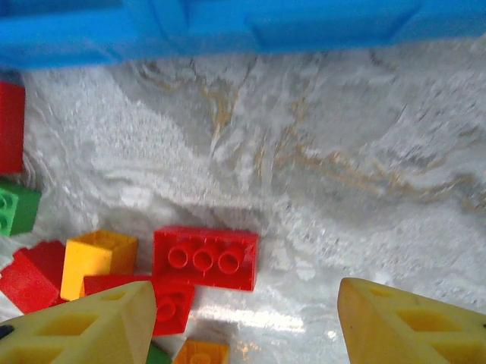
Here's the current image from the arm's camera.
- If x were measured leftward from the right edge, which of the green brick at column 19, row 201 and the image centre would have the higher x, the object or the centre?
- the object
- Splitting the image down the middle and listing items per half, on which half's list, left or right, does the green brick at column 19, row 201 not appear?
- right
